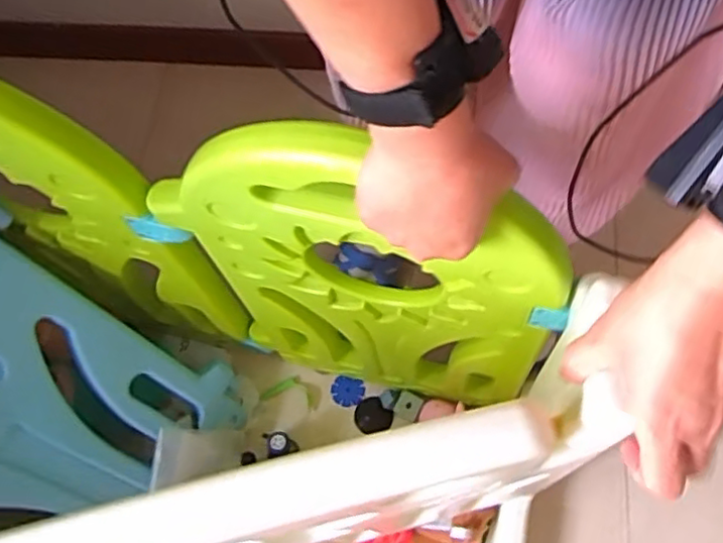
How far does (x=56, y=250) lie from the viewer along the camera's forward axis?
0.784 metres

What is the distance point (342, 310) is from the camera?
2.311 ft

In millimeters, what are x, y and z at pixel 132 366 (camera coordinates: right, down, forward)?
(-273, 114, 820)

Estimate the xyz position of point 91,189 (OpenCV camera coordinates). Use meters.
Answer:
(-0.229, -0.070, 0.583)

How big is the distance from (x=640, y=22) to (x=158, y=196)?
0.419m

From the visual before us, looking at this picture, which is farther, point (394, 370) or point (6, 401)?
point (394, 370)

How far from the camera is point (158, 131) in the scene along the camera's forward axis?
1196mm

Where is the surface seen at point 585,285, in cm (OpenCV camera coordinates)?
(17.6, 1.1, 51.6)

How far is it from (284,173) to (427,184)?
4.74 inches

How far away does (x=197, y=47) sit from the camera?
1.294m

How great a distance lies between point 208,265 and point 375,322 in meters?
0.182

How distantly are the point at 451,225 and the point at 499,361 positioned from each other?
368 mm

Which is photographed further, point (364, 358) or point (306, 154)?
point (364, 358)

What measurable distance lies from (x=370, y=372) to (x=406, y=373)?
0.202 feet

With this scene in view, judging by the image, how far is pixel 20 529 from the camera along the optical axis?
38.4 cm

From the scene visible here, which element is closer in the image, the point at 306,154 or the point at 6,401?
the point at 306,154

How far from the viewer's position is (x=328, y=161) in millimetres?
438

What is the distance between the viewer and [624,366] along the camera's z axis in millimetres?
365

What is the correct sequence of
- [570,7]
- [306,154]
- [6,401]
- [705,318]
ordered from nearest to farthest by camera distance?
[705,318] < [306,154] < [570,7] < [6,401]

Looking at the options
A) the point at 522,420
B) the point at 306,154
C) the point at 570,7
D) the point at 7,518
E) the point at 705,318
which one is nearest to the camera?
the point at 705,318

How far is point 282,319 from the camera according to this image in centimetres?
80.6

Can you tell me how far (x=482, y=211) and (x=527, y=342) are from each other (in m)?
0.276

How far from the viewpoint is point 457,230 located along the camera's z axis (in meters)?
0.413
